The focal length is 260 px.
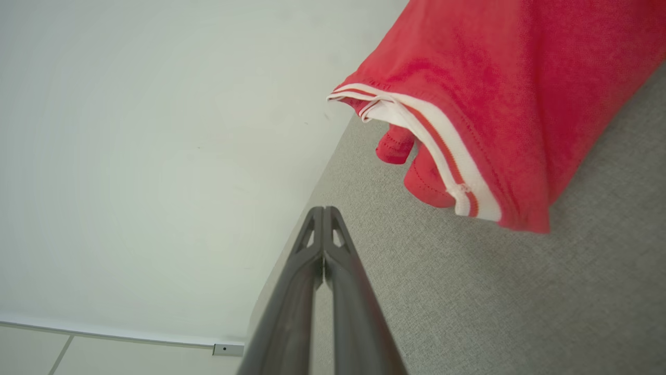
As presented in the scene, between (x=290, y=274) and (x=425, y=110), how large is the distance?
10.1 cm

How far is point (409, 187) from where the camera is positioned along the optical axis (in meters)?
0.170

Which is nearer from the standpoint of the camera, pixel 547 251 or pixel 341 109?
pixel 547 251

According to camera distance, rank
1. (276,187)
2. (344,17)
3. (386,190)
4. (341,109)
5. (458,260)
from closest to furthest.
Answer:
(458,260)
(386,190)
(344,17)
(341,109)
(276,187)

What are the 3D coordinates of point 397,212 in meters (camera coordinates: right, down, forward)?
(0.059, 0.024, 0.228)

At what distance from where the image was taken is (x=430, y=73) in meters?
0.138

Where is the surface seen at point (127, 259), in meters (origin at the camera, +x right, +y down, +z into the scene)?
(-0.587, 0.213, 0.719)

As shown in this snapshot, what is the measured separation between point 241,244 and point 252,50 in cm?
54.3

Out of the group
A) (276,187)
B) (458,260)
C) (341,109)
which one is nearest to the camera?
(458,260)

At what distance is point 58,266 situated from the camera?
2.305 feet

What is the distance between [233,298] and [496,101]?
39.34 inches

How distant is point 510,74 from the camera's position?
0.106m

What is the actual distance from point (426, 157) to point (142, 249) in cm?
82.4

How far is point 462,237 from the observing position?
0.542 ft

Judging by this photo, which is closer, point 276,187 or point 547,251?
point 547,251

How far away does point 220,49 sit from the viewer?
490 millimetres

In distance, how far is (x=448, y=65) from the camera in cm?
12.9

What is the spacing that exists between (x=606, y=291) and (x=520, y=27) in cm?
11.9

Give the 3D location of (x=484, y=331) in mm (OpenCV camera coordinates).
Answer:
(86, 82, 140)

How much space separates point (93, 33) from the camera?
437mm

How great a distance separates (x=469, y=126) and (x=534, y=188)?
36 millimetres

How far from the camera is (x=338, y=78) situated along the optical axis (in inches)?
21.35

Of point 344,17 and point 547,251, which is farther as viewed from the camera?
point 344,17
